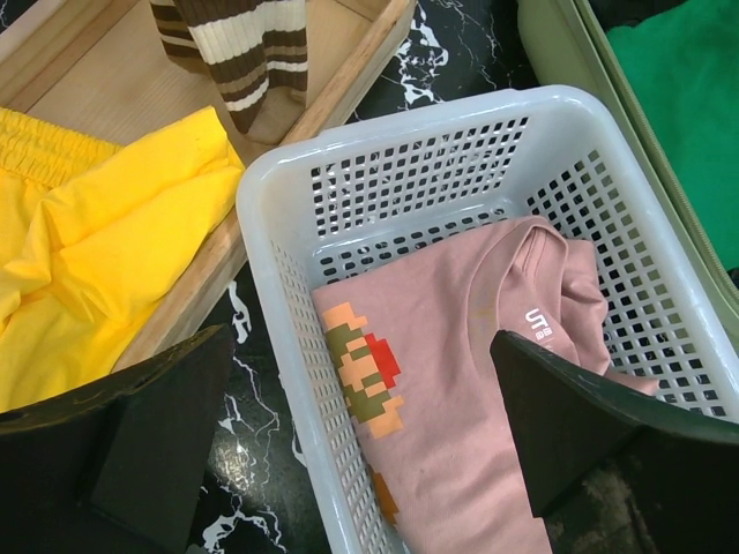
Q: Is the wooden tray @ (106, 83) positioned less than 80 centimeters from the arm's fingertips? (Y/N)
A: Y
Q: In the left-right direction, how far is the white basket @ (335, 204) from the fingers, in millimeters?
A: 26 millimeters to the left
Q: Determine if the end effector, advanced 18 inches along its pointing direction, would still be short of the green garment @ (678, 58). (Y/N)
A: N
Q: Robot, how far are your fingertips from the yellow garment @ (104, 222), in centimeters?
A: Around 21.9 centimeters
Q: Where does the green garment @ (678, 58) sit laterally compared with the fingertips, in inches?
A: 11.0 inches to the right
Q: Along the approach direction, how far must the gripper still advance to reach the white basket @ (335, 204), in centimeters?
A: Around 17.7 centimeters
